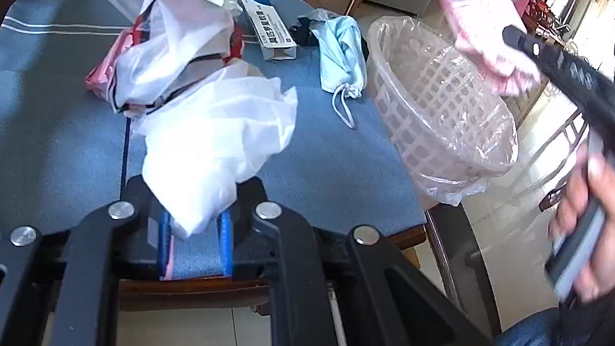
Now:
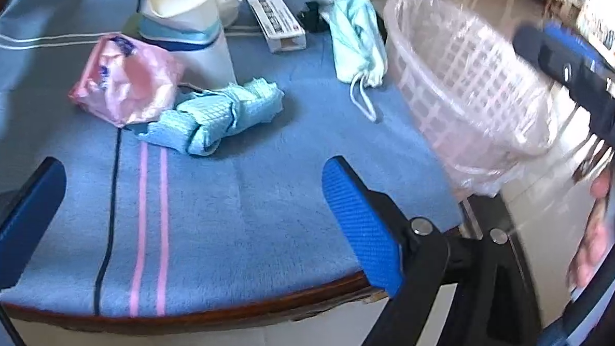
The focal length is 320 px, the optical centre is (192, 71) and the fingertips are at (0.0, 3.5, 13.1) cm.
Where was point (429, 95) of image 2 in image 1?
[402, 110]
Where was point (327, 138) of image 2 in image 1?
[311, 139]
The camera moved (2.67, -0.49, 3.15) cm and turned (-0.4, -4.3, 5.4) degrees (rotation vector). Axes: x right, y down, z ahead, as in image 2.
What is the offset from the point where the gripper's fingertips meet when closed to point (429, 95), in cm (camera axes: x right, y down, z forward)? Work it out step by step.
Match in image 1: (402, 110)
Lens distortion: too large to triangulate
Depth by eye ~ 22.7 cm
Right of the camera ~ 21.2 cm
Down from the camera ~ 2.2 cm
Offset = (right, down, depth) - fingertips = (21.2, 2.2, 22.7) - (0.0, 3.5, 13.1) = (21.2, -1.3, 9.6) cm
Would closing now pinch that exact spot? no
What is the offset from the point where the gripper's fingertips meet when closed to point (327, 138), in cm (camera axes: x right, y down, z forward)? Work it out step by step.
Match in image 1: (311, 139)
Lens distortion: too large to triangulate
Depth by eye ~ 23.7 cm
Right of the camera ~ 10.9 cm
Down from the camera ~ 5.4 cm
Offset = (right, down, depth) - fingertips = (10.9, 5.4, 23.7) - (0.0, 3.5, 13.1) = (10.9, 1.9, 10.6) cm
Would closing now pinch that exact spot? no
